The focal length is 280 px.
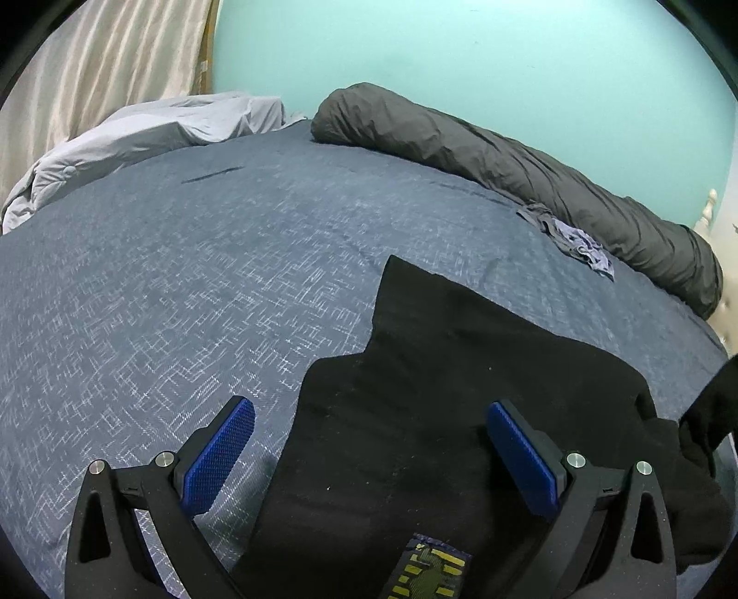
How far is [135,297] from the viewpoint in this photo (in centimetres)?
19.6

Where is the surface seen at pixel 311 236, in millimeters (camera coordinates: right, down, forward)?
(-71, -97, 333)

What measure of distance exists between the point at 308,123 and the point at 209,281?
3.722 feet

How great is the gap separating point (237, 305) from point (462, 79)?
118.7 centimetres

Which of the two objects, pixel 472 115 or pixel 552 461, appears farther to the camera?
pixel 472 115

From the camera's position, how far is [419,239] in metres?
0.39

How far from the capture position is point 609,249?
2.197ft

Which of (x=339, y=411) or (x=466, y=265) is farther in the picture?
(x=466, y=265)

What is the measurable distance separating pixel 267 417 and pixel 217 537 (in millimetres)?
85

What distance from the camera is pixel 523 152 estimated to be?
2.447ft

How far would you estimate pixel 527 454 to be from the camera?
0.07m

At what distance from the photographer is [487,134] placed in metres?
0.76

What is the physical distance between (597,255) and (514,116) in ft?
2.16

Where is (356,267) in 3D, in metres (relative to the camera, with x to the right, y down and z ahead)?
(-0.014, -0.050, 0.298)

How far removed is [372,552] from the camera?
0.09 metres

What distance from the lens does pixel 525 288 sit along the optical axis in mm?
354

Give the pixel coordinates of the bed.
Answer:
(184, 299)

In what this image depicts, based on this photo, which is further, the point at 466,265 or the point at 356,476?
the point at 466,265
